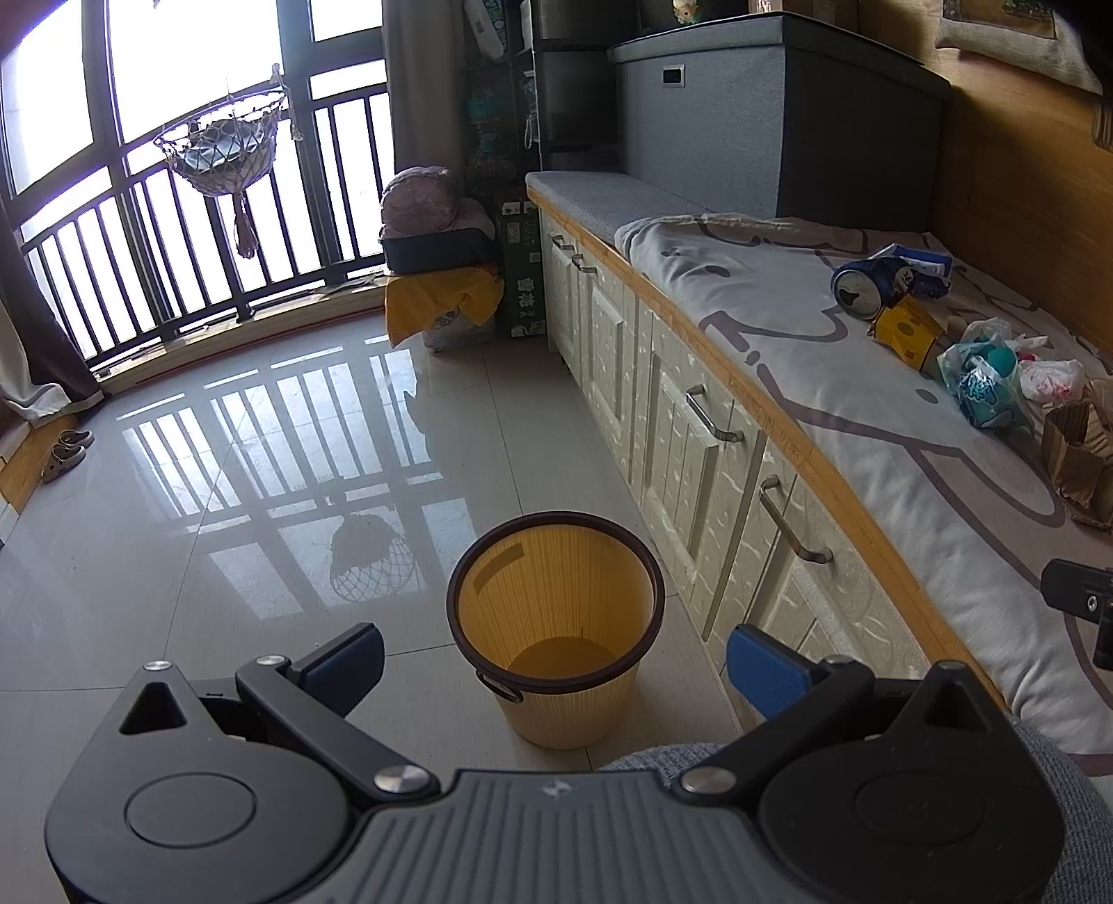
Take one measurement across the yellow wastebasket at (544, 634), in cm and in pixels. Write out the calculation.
True size: about 24.0 cm
Edge pixels: (479, 679), (656, 559)
Apparent size = sqrt((656 - 479)^2 + (679 - 559)^2) = 214 px
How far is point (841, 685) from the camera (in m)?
0.08
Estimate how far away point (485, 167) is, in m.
1.44
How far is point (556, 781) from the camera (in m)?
0.06
